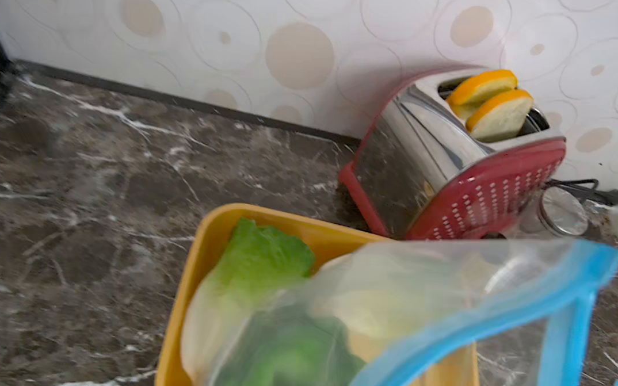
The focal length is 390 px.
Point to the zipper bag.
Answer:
(408, 286)

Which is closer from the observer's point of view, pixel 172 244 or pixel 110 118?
pixel 172 244

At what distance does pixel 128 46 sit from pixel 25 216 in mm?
271

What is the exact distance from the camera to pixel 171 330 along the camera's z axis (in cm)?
37.9

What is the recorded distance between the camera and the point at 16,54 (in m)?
0.628

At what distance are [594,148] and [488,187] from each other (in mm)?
429

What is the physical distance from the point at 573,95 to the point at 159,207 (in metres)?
0.674

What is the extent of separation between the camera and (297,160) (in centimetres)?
63.5

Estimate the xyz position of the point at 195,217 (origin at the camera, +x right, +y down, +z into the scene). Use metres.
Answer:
(-0.154, 0.034, 0.537)

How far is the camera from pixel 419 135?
0.478m

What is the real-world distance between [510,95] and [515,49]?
0.571ft

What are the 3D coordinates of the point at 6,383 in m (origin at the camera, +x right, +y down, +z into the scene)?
(-0.304, 0.181, 0.384)

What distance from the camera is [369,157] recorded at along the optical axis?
0.555 metres

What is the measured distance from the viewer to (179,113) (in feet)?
2.062

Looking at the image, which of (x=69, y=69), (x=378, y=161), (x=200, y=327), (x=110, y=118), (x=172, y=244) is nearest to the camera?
(x=200, y=327)

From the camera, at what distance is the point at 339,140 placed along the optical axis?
68.6 cm

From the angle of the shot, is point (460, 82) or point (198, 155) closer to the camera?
point (460, 82)

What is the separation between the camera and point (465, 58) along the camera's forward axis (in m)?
0.609
